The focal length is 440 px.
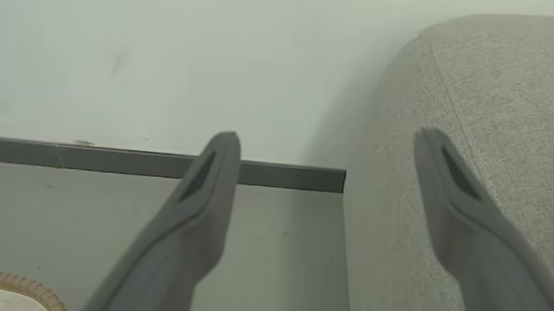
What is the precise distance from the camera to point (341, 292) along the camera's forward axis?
21.54 inches

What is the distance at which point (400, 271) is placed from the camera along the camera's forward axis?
0.274 meters

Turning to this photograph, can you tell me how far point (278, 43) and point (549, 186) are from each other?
13.06 inches

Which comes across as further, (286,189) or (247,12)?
(286,189)

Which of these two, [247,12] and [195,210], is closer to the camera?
[195,210]

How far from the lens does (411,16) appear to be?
17.53 inches

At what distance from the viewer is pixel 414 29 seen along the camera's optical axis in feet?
1.496

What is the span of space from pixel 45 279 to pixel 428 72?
47.6 cm

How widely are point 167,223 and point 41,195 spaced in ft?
1.987

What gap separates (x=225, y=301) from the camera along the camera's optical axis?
0.528 meters

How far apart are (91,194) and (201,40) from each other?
0.916 ft

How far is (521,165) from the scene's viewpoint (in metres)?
0.227

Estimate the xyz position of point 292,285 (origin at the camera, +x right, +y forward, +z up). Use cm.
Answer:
(2.0, 54.8, -15.8)

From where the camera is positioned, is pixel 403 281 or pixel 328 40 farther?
pixel 328 40

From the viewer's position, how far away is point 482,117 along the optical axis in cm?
26.2

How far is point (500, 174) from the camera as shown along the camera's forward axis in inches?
9.03

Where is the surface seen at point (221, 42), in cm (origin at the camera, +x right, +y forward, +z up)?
(-6.0, 48.7, 12.5)

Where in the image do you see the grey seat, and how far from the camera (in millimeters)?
[536, 104], 254 millimeters

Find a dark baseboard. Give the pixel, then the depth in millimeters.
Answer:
(0, 148), 630 millimeters
